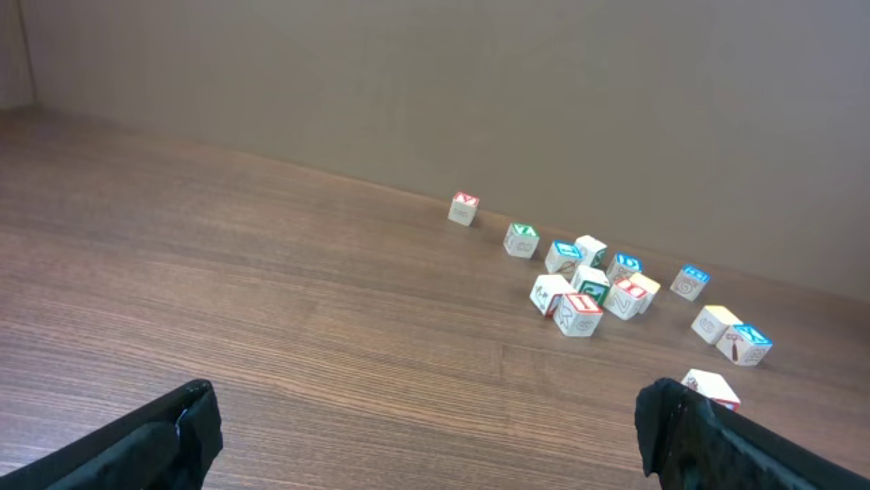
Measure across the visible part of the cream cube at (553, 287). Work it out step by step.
Real size ≈ 3.9 cm
Opposite edges: (536, 304), (564, 278)
Apparent size = √((564 − 536)² + (304 − 278)²) = 38 px
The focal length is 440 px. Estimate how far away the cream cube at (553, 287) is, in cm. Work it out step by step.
Distance = focal length × real size ÷ apparent size = 440 × 3.9 ÷ 38 = 45.2 cm
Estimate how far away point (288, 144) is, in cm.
60.4
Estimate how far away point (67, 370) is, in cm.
26.9
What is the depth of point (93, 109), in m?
0.590
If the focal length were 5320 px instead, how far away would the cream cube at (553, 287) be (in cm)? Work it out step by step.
Distance = focal length × real size ÷ apparent size = 5320 × 3.9 ÷ 38 = 546.0 cm
